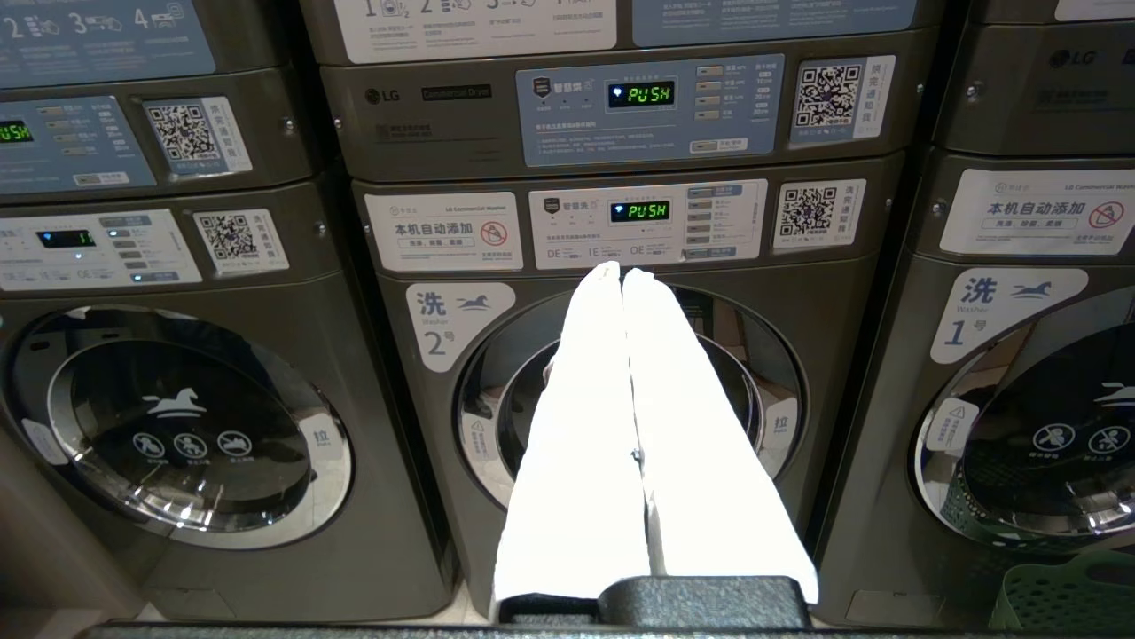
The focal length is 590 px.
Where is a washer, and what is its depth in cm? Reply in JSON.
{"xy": [202, 418], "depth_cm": 94.6}
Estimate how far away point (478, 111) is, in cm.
64.4
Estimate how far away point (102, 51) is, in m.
0.62
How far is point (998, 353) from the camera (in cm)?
79.1
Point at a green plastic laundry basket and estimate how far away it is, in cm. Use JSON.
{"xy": [1074, 597], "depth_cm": 97.9}
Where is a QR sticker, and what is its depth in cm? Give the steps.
Position in the image: (238, 232)
Opposite edges: (206, 244), (278, 238)
Apparent span = √((278 - 206)² + (244 - 238)²) = 72 px
Real span ≈ 9.5 cm
Distance = focal length · real span / apparent span = 590 · 9.5 / 72 = 77.8 cm
